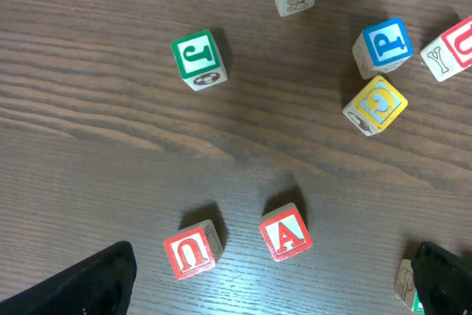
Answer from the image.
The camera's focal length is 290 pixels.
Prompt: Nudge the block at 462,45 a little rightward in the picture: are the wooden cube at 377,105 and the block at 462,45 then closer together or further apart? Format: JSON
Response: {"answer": "further apart"}

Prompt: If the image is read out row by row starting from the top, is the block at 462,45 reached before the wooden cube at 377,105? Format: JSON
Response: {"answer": "yes"}

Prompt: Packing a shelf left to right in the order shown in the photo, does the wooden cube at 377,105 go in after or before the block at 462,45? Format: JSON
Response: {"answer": "before"}

